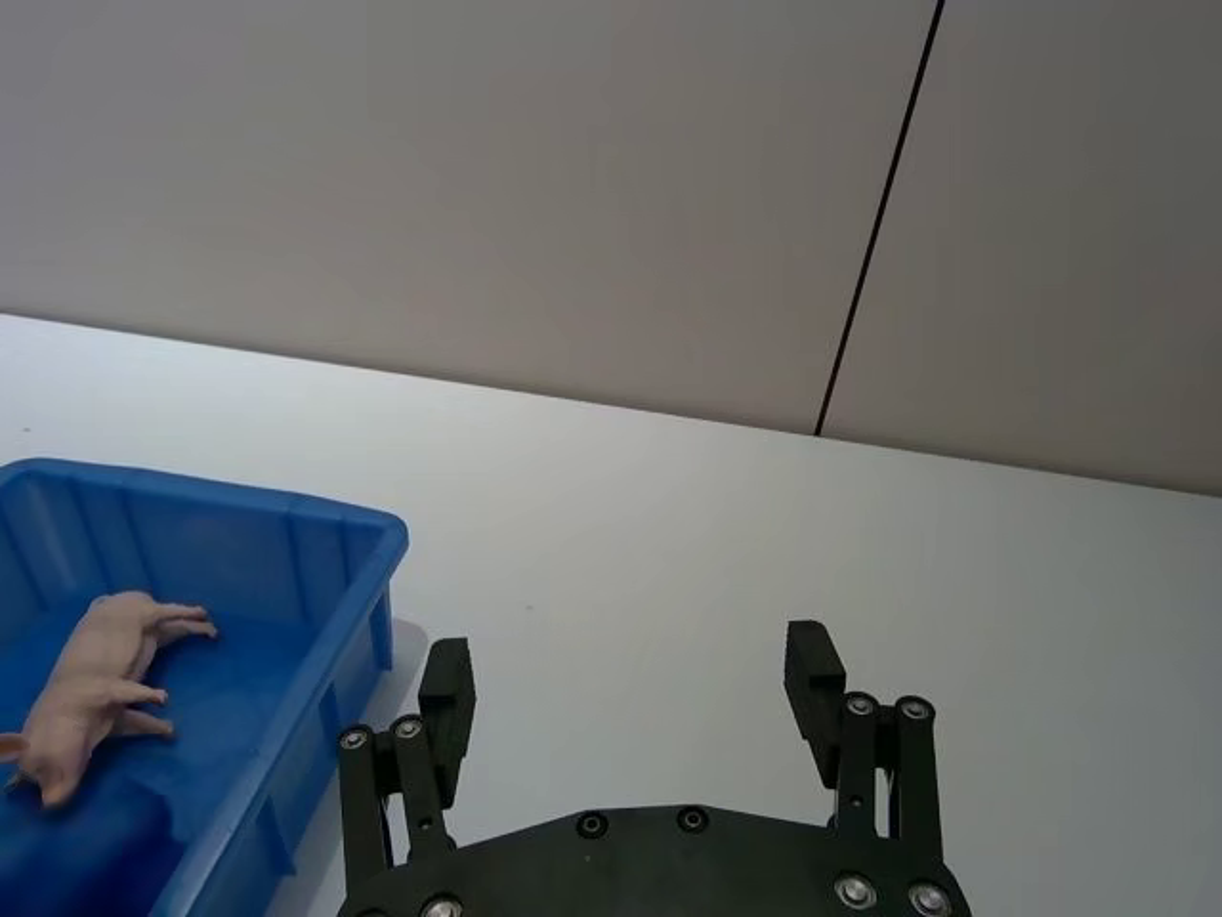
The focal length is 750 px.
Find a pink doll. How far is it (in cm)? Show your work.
Location: (98, 700)
Endpoints: (42, 798), (175, 604)
Apparent size = sqrt((175 - 42)^2 + (798 - 604)^2) = 235 px
True size ≈ 8.5 cm
Depth = focal length * true size / apparent size = 750 * 8.5 / 235 = 27.1 cm
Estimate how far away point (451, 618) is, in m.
0.376
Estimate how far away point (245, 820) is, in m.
0.209
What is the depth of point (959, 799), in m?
0.317
